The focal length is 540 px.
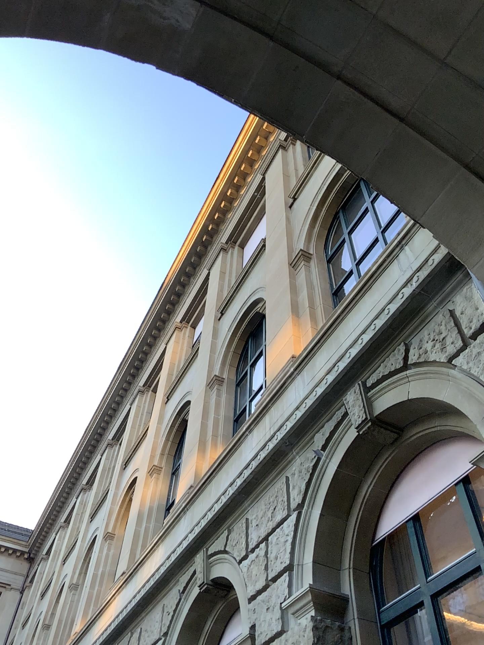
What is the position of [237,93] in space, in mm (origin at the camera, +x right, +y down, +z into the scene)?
(-21, -1179, 2836)

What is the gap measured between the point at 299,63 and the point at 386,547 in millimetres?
4061

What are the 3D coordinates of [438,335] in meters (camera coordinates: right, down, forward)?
(1.57, 0.15, 4.26)

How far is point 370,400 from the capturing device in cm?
482

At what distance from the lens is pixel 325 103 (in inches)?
114

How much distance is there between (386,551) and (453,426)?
141 cm

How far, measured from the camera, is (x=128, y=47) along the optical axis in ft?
8.05

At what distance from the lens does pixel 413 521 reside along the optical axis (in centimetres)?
452

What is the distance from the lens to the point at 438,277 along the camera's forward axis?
14.5 ft

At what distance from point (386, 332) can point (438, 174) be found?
7.75 ft

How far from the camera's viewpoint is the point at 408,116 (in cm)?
281

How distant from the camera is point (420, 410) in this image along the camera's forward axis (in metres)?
4.43

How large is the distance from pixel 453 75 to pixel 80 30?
1.76m

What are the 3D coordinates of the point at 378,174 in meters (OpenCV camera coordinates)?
(0.75, -0.78, 2.94)

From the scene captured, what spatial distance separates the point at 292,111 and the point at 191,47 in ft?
2.10

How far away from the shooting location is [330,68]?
2.82m

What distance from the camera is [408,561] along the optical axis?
4.39m
